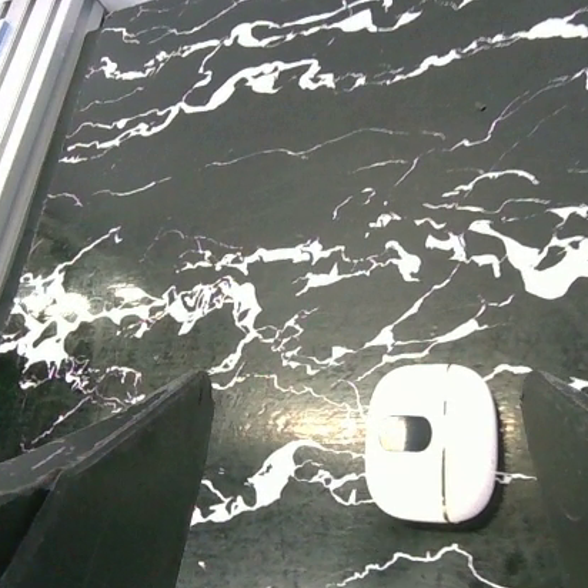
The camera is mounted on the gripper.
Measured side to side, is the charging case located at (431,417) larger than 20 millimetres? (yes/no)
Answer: yes
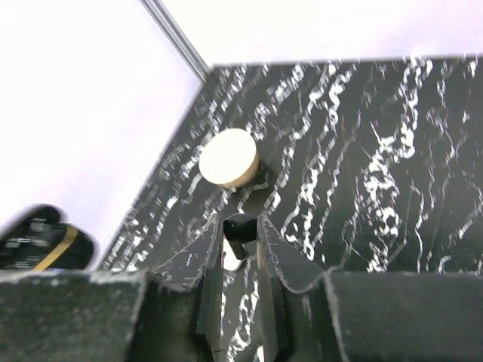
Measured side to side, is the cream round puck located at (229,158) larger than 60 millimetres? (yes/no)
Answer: yes
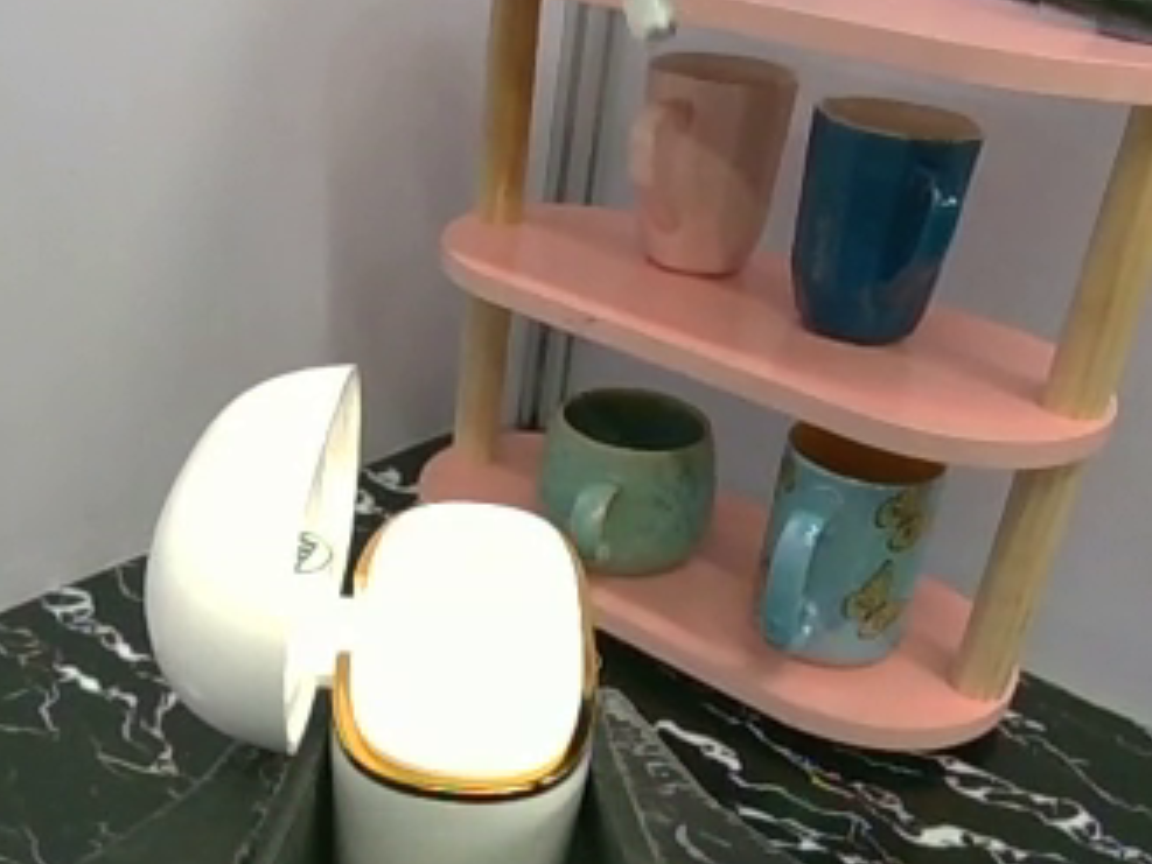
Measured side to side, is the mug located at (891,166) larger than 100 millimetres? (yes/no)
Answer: no
